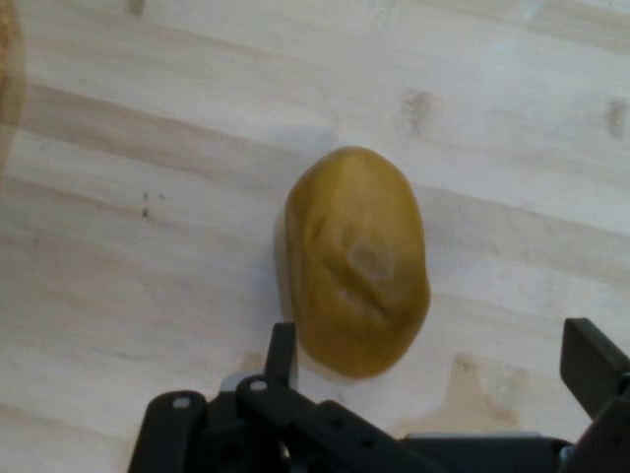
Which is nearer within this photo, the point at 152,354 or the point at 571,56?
the point at 152,354

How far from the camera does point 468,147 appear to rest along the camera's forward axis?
0.29 metres

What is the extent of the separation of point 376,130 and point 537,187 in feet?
0.27

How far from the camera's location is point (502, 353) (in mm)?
265

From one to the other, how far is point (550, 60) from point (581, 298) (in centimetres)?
12.3

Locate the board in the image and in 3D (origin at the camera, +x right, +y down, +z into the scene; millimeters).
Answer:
(139,247), at (-81, 5, 275)

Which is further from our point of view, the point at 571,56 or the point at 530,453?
the point at 571,56

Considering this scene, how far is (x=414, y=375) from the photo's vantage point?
0.857ft

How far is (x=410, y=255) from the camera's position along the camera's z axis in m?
0.22

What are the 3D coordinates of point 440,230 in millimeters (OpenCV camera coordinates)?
(59, -3, 281)

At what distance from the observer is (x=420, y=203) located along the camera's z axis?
284mm

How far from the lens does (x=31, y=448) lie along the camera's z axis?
249 millimetres

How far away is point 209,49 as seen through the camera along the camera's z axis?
0.30 meters

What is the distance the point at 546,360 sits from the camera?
26.5cm

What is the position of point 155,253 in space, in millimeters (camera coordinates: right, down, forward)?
(-74, 8, 274)

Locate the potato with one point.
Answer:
[356, 260]

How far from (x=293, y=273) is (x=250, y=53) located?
0.425ft

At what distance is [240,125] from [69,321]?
120 millimetres

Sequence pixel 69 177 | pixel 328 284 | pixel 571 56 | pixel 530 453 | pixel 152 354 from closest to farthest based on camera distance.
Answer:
pixel 530 453
pixel 328 284
pixel 152 354
pixel 69 177
pixel 571 56
